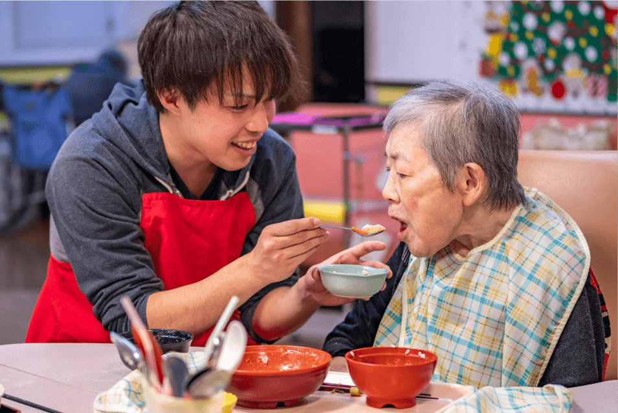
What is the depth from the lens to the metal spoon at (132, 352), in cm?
152.4
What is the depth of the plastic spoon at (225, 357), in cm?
148.7
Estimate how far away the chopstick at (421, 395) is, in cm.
173.8
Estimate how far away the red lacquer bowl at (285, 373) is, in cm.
166.4
